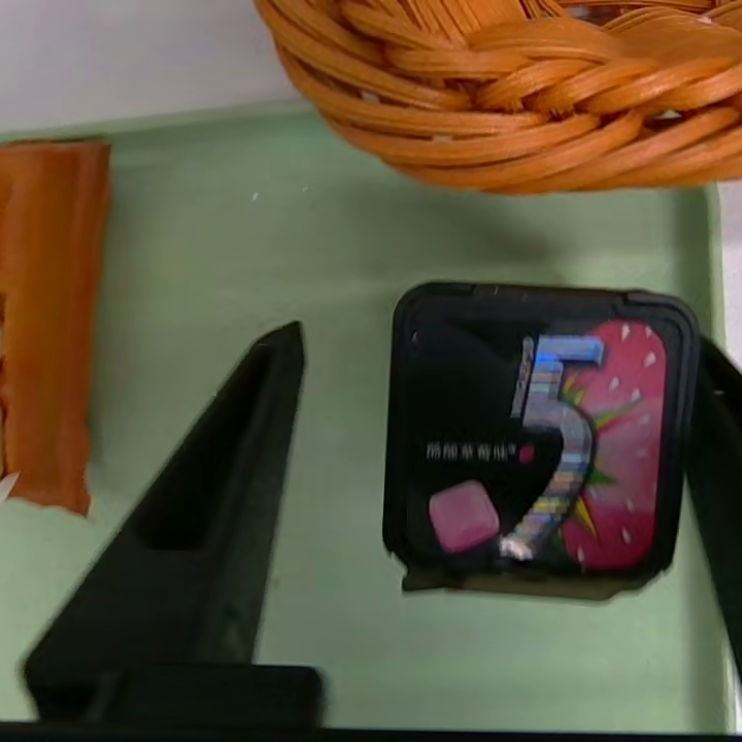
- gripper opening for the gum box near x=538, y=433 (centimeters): 4.1
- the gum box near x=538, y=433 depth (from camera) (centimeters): 9.2
